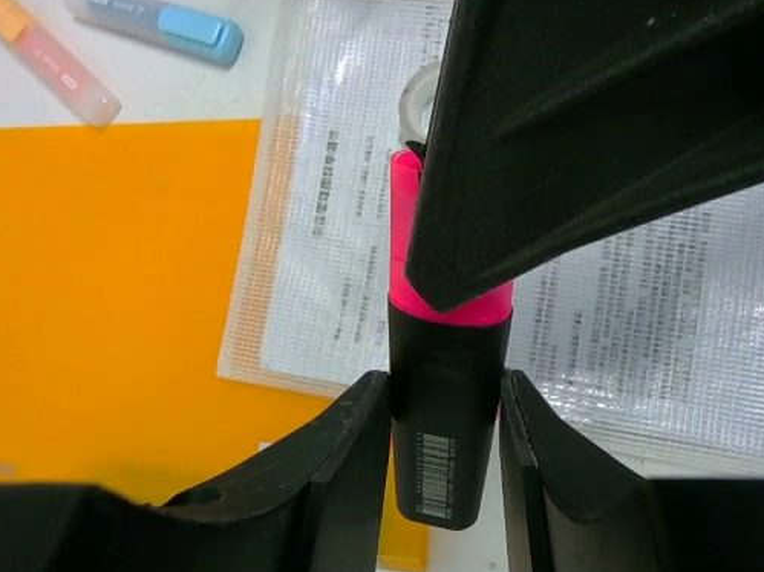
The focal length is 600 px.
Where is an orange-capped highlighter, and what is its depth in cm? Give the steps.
Pixel: (35, 46)
Opposite edges: (32, 70), (59, 42)
Span in pixels = √((59 − 32)² + (70 − 42)²) = 39 px
True span ≈ 2.5 cm
Distance = focal length × true span ÷ span in pixels = 600 × 2.5 ÷ 39 = 38.5 cm
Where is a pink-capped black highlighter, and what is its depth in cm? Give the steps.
Pixel: (447, 355)
Opposite edges: (389, 339), (507, 339)
Span in pixels = 507 − 389 = 118 px
True span ≈ 2.7 cm
Distance = focal length × true span ÷ span in pixels = 600 × 2.7 ÷ 118 = 13.7 cm
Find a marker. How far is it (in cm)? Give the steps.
Pixel: (195, 34)
Opposite edges: (146, 40), (159, 1)
Span in pixels = √((159 − 146)² + (40 − 1)²) = 41 px
True span ≈ 2.3 cm
Distance = focal length × true span ÷ span in pixels = 600 × 2.3 ÷ 41 = 33.7 cm
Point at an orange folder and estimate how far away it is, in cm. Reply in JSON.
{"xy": [106, 233], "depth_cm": 35.3}
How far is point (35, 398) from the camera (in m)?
0.355
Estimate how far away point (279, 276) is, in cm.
32.8
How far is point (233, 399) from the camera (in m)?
0.329
